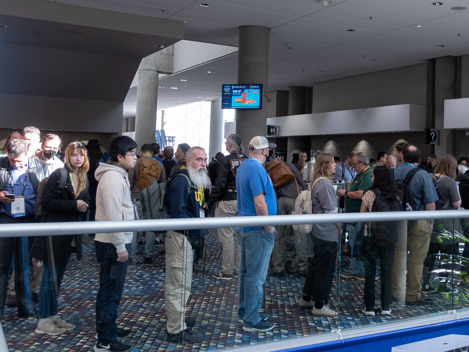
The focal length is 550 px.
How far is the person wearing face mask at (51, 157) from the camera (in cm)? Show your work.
Opposite edges: (46, 134), (52, 172)
Actual size: about 36.4 cm
Size in the image = sqrt((52 - 46)^2 + (172 - 134)^2) = 38 px
Depth = focal length * actual size / size in the image = 550 * 36.4 / 38 = 526.8 cm
